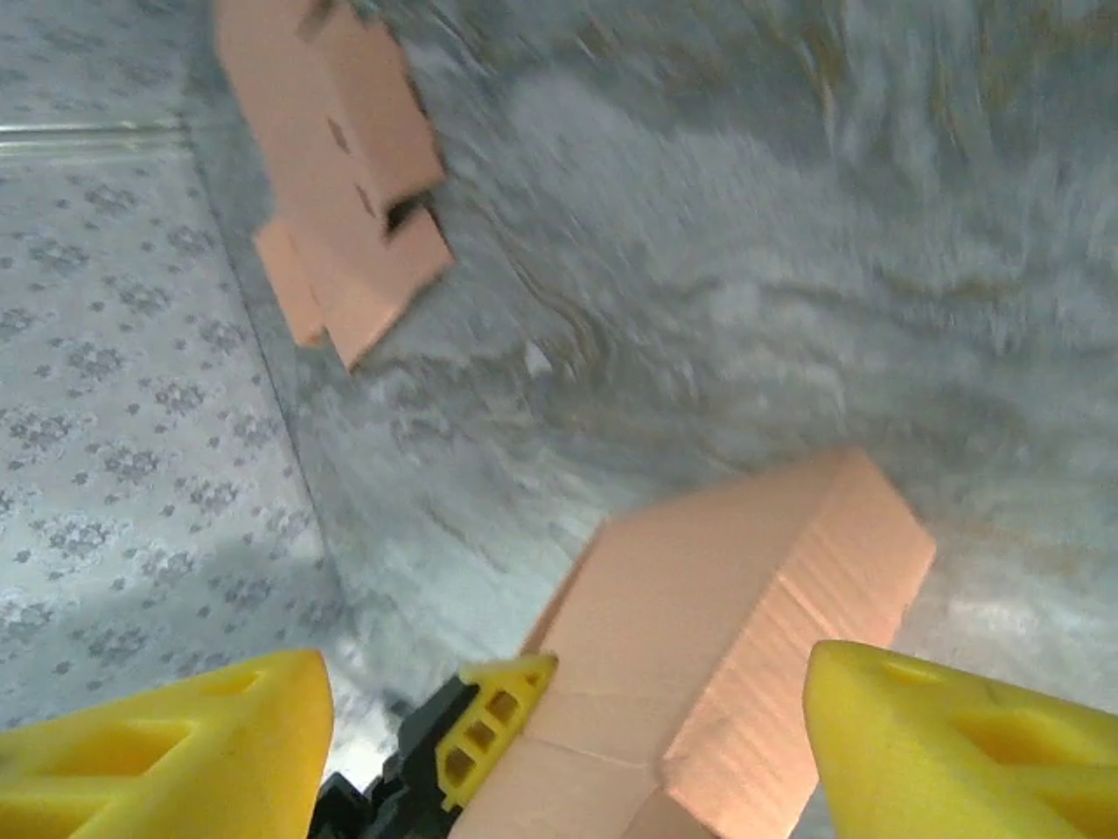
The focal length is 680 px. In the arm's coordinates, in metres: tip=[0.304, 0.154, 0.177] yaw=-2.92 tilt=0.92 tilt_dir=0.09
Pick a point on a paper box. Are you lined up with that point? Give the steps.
Paper box: pixel (734, 610)
Going straight down, the gripper lands at: (1029, 422)
Error right in the image ≈ -0.030 m
Error up in the image ≈ -0.038 m
Image right, in the arm's axes = (cos(yaw), sin(yaw)) = (cos(-2.92), sin(-2.92)) = (-0.976, -0.220)
Image up, in the arm's axes = (-sin(yaw), cos(yaw)) = (0.220, -0.976)
Move = error right × image right + error up × image up = -0.030 × (-0.976, -0.220) + (-0.038) × (0.220, -0.976) = (0.021, 0.044) m
Goal = tip + move = (0.304, 0.154) + (0.021, 0.044) = (0.325, 0.198) m
Distance to move = √(0.021² + 0.044²) = 0.049 m
Lined up (within 0.02 m)? 0.049 ≥ 0.02, so no
